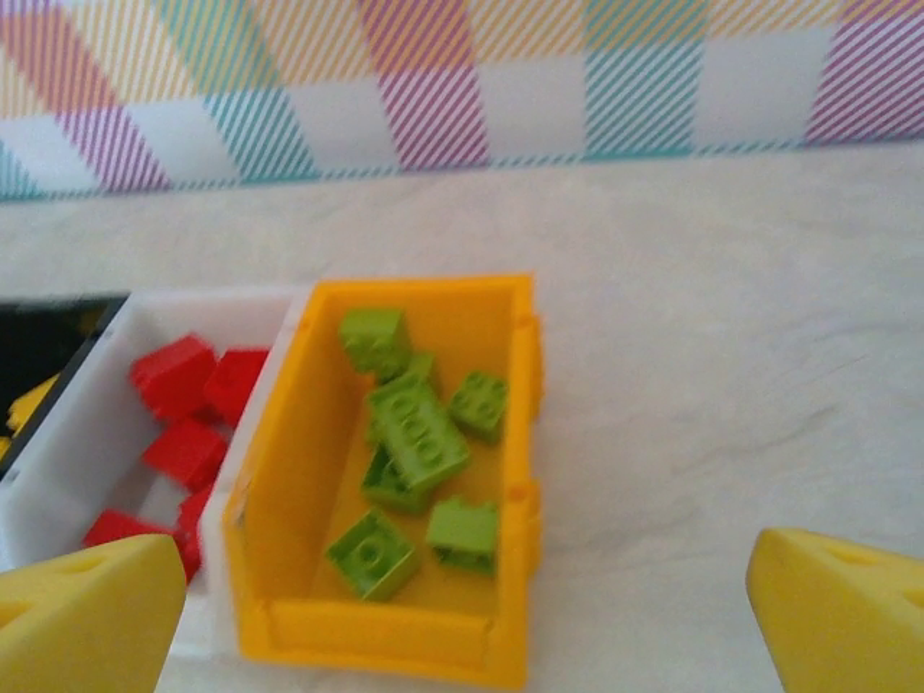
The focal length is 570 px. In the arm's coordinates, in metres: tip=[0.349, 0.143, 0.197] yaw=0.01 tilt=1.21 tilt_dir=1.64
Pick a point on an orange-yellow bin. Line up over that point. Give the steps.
Orange-yellow bin: at (275, 506)
Spot straight below the gripper: below the picture
Error right in the picture: about -0.102 m
Error up in the picture: about 0.079 m
Picture right, in the arm's axes = (cos(yaw), sin(yaw)) = (cos(0.01), sin(0.01)) = (1.000, 0.010)
Picture up, in the arm's axes = (-sin(yaw), cos(yaw)) = (-0.010, 1.000)
Move = error right * picture right + error up * picture up = -0.102 * (1.000, 0.010) + 0.079 * (-0.010, 1.000) = (-0.103, 0.078) m
New position = tip + move = (0.349, 0.143) + (-0.103, 0.078) = (0.246, 0.221) m
Distance to move = sqrt((-0.103)^2 + 0.078^2) = 0.129 m
Lined up to begin with (within 0.02 m)? 0.129 >= 0.02, so no
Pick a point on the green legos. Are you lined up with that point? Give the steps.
Green legos: at (419, 433)
Spot straight below the gripper: below the picture
Error right in the picture: about -0.044 m
Error up in the picture: about 0.122 m
Picture right, in the arm's axes = (cos(yaw), sin(yaw)) = (cos(0.01), sin(0.01)) = (1.000, 0.010)
Picture up, in the arm's axes = (-sin(yaw), cos(yaw)) = (-0.010, 1.000)
Move = error right * picture right + error up * picture up = -0.044 * (1.000, 0.010) + 0.122 * (-0.010, 1.000) = (-0.045, 0.122) m
New position = tip + move = (0.349, 0.143) + (-0.045, 0.122) = (0.304, 0.265) m
Distance to move = sqrt((-0.045)^2 + 0.122^2) = 0.130 m
Lined up (within 0.02 m)? 0.130 >= 0.02, so no
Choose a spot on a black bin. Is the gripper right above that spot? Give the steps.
Black bin: at (44, 325)
Spot straight below the gripper: below the picture
Error right in the picture: about -0.291 m
Error up in the picture: about 0.219 m
Picture right, in the arm's axes = (cos(yaw), sin(yaw)) = (cos(0.01), sin(0.01)) = (1.000, 0.010)
Picture up, in the arm's axes = (-sin(yaw), cos(yaw)) = (-0.010, 1.000)
Move = error right * picture right + error up * picture up = -0.291 * (1.000, 0.010) + 0.219 * (-0.010, 1.000) = (-0.293, 0.216) m
New position = tip + move = (0.349, 0.143) + (-0.293, 0.216) = (0.056, 0.359) m
Distance to move = sqrt((-0.293)^2 + 0.216^2) = 0.364 m
Lined up (within 0.02 m)? 0.364 >= 0.02, so no
